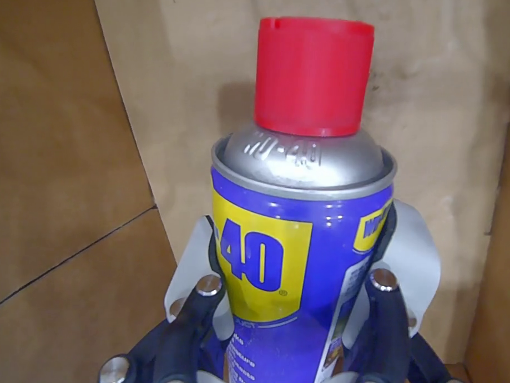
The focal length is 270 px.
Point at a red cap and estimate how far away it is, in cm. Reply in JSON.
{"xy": [313, 80], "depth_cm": 6.8}
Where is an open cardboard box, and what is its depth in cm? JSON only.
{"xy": [22, 130], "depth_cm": 11.0}
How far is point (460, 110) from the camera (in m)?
0.129
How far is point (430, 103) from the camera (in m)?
0.131
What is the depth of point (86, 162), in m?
0.141
